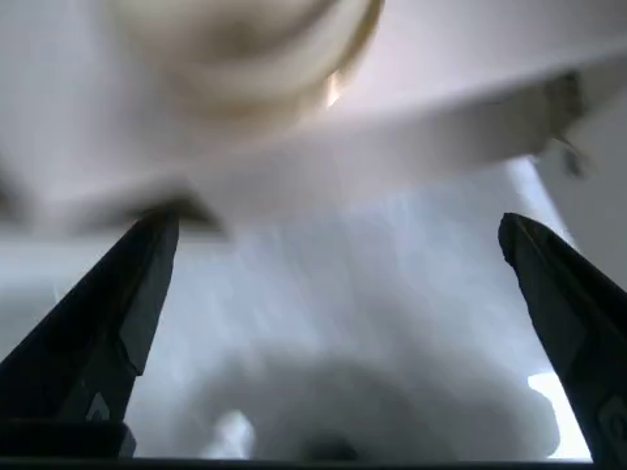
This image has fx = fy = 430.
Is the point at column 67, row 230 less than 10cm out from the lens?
no

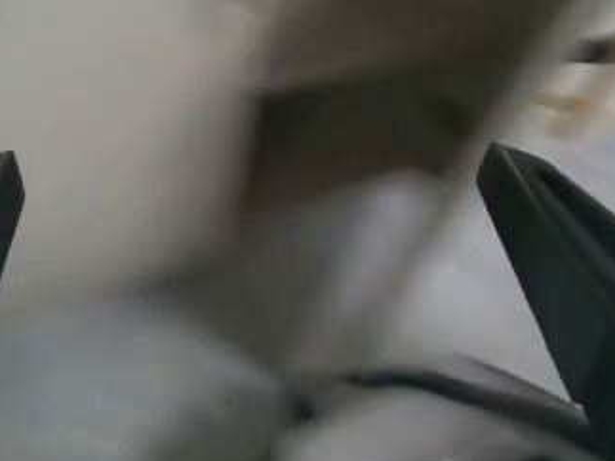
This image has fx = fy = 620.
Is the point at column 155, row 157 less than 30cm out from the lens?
no

